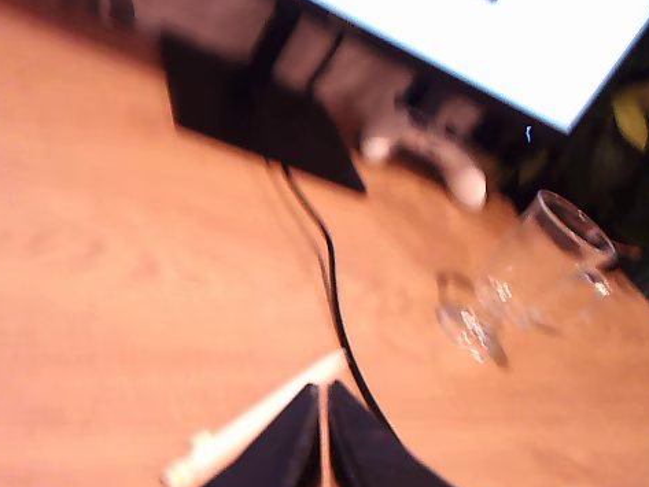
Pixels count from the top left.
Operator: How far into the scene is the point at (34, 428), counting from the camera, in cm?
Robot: 22.9
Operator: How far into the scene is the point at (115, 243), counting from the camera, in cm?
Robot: 33.4
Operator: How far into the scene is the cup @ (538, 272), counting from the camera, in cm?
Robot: 44.4
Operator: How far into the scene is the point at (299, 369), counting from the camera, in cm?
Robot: 33.8
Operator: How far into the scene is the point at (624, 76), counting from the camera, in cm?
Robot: 65.7
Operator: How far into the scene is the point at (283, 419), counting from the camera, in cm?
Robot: 11.0
